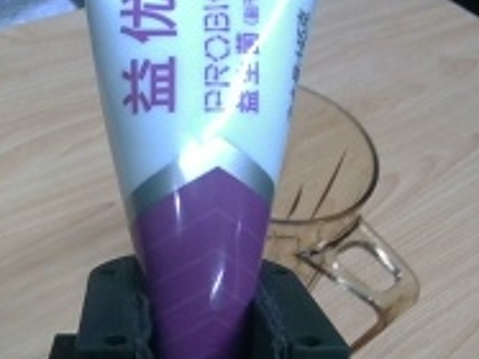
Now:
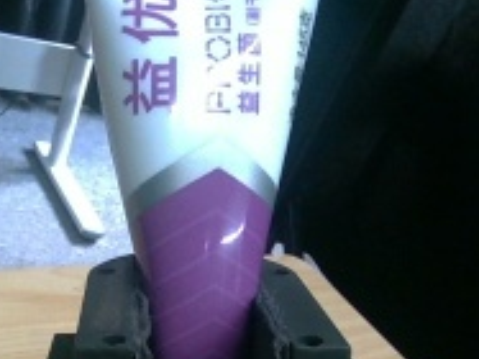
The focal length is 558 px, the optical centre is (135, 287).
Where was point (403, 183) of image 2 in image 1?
out of view
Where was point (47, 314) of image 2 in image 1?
hidden
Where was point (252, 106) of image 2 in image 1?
moved
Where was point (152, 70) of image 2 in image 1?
moved
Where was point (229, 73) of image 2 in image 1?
moved
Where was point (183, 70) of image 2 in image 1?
moved
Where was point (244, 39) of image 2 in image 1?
moved
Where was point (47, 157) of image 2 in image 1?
out of view
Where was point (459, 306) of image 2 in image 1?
out of view
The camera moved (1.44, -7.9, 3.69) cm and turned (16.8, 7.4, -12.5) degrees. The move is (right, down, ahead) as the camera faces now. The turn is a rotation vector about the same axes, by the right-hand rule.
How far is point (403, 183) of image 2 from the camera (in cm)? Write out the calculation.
In image 1: out of view, so can't triangulate
Depth ≈ 135.8 cm
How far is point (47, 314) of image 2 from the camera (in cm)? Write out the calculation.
In image 1: hidden, so can't triangulate
Depth ≈ 39.5 cm
